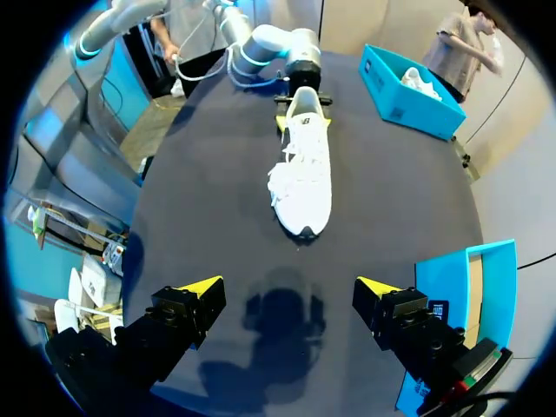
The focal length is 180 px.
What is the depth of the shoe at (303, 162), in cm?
31.2
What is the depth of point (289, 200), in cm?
28.8
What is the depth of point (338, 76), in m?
0.528
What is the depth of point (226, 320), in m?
0.266
